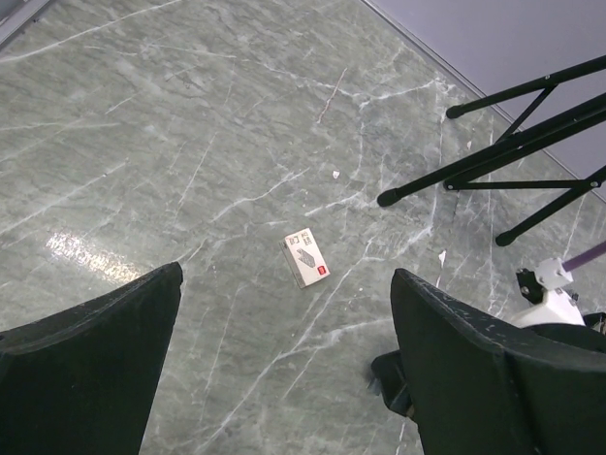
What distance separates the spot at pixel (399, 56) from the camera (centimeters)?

about 55.5 centimeters

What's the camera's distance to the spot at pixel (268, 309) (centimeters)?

about 36.9 centimeters

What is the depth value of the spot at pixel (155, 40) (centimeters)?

about 39.2 centimeters

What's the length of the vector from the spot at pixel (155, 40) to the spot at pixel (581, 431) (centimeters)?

about 45.0 centimeters

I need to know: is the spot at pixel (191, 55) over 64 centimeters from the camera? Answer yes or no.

no

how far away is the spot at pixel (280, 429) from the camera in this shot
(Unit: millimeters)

about 345 millimeters

